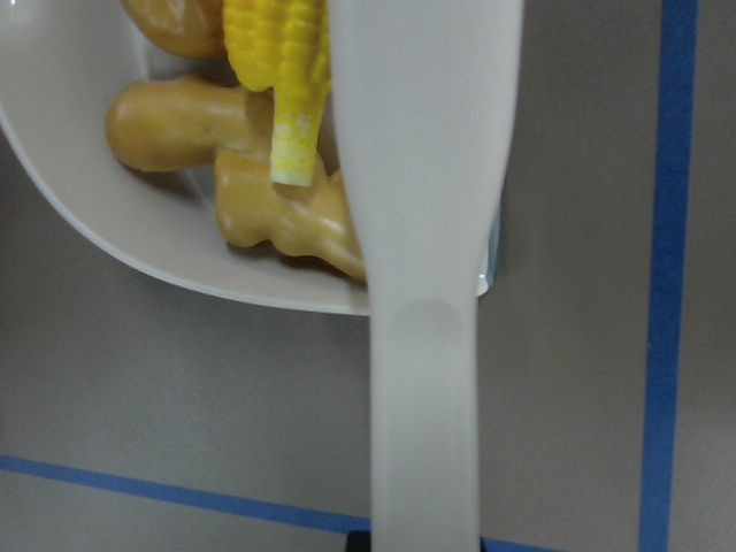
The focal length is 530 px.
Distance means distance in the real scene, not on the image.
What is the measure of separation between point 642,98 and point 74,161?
197 millimetres

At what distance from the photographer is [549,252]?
0.626 feet

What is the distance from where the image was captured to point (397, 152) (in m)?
0.118

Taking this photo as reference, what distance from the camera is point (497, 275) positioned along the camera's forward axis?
19.9 cm

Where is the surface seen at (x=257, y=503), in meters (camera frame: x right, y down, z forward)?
(-0.055, 0.112, 0.261)

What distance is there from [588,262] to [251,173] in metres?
0.123

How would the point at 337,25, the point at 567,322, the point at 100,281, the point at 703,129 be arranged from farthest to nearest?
1. the point at 100,281
2. the point at 567,322
3. the point at 703,129
4. the point at 337,25

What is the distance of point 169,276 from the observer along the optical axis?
0.609 ft

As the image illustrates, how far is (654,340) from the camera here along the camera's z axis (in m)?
0.185

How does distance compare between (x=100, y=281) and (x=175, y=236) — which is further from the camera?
(x=100, y=281)

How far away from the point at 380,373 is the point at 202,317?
148 millimetres

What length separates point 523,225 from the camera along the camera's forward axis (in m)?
0.192

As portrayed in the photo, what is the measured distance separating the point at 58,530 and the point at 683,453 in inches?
13.28

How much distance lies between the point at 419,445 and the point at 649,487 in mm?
123

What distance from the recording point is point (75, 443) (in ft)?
0.972

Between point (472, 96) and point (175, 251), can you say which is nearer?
point (472, 96)

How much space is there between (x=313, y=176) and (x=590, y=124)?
95mm

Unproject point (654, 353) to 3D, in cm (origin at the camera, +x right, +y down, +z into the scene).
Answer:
(10.0, 2.8, 18.6)

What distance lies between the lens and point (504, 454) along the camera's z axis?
212 mm

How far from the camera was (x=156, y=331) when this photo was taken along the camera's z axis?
26.0 centimetres

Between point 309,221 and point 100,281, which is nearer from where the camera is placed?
point 309,221

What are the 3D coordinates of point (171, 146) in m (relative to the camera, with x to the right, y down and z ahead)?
(-0.073, -0.047, 0.196)

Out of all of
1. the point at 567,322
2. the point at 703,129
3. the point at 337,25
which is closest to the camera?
the point at 337,25
